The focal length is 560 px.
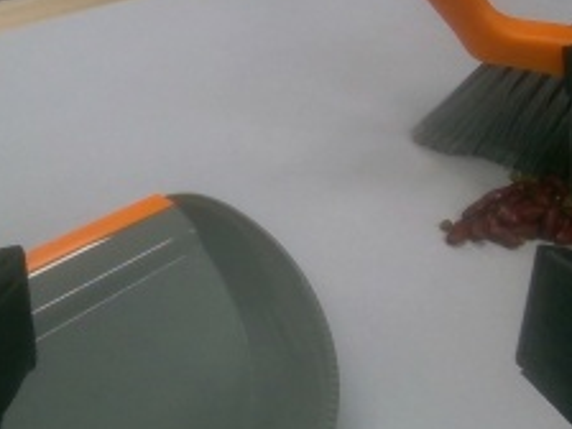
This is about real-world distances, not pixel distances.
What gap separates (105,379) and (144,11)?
0.312 m

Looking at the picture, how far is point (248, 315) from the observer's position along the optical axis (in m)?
0.208

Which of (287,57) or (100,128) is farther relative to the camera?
(287,57)

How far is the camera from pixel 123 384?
0.602 ft

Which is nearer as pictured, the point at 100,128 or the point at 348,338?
the point at 348,338

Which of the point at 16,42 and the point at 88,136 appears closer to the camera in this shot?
the point at 88,136

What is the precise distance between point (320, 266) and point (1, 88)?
0.721 feet

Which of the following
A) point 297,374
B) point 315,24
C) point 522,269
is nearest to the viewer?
point 297,374

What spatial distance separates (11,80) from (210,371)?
9.20 inches

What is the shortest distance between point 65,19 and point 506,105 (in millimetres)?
299

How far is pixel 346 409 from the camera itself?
19.1cm

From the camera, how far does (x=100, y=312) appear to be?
0.203 metres

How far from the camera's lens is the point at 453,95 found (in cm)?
36.1

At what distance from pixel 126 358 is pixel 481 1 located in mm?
218

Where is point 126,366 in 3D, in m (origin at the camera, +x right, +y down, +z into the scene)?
(-0.056, 0.054, 0.188)

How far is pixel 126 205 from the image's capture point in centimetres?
25.1

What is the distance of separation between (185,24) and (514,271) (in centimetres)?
28.0

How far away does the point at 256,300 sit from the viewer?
207mm

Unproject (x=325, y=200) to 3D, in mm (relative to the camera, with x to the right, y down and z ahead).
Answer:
(18, -7, 273)

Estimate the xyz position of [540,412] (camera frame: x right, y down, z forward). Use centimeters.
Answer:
(8.8, 6.9, 20.2)

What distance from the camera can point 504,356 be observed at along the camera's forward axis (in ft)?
0.715

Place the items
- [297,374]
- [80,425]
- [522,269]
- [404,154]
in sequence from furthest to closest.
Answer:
1. [404,154]
2. [522,269]
3. [297,374]
4. [80,425]

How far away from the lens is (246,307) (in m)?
0.210
